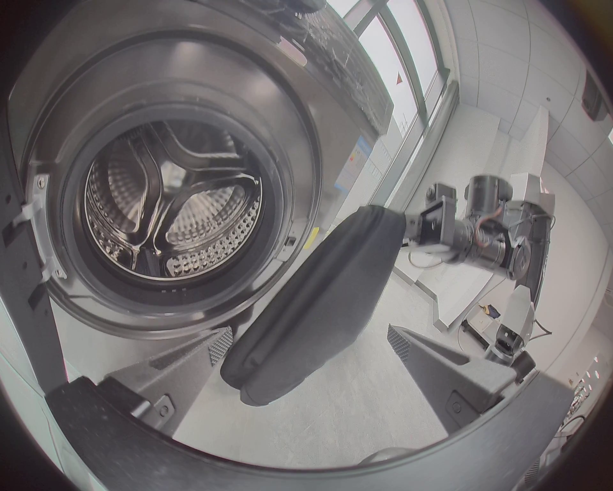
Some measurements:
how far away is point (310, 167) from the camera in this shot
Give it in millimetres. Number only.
253
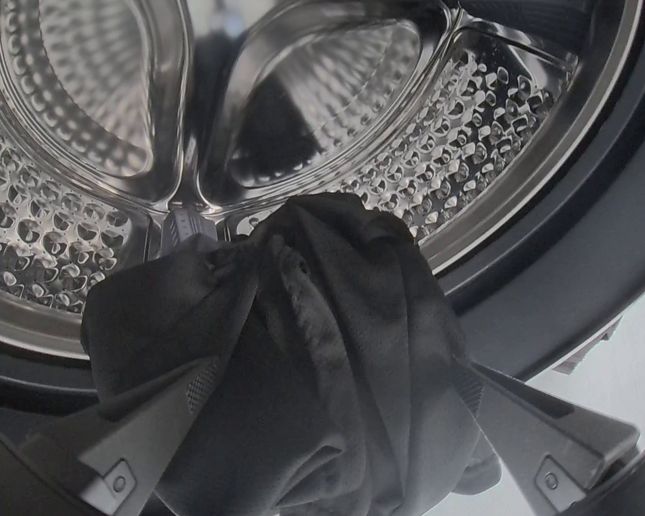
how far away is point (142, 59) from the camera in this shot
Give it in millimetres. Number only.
145
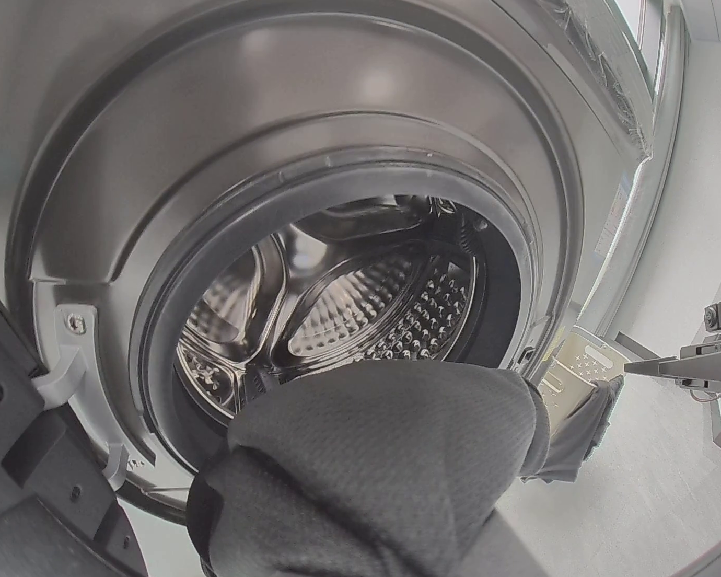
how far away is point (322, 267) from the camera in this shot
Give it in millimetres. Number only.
443
